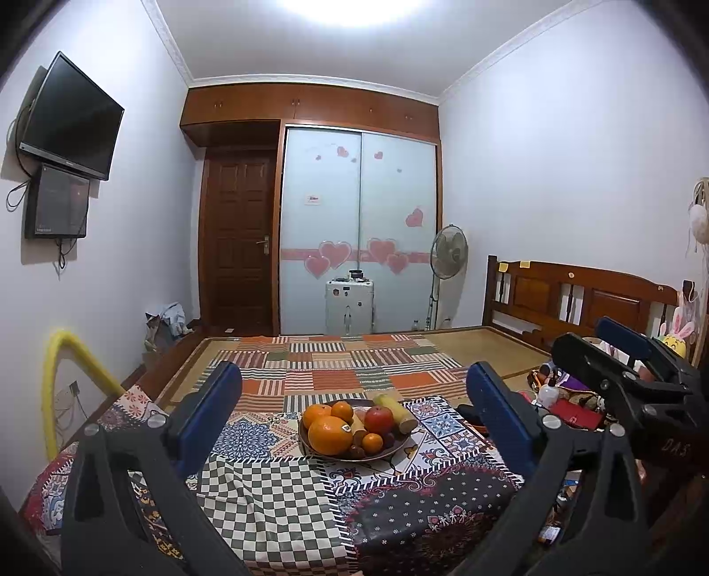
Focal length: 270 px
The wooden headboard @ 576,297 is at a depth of 43.4 inches.
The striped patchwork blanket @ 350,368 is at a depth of 46.0 inches.
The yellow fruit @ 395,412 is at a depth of 16.9 inches.
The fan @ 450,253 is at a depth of 79.9 inches.
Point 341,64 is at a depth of 72.9 inches.
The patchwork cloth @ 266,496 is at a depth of 10.8 inches.
